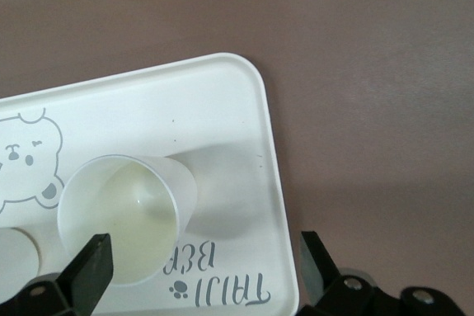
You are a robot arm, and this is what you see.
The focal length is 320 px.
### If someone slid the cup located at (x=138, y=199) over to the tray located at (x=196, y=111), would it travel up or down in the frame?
Up.

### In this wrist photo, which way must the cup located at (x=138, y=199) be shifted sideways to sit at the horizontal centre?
Right.

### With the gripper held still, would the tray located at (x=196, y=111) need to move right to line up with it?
Yes.

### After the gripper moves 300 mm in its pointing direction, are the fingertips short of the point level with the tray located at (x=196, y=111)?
No.

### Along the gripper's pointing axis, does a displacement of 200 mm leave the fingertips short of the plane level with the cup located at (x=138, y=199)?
No.

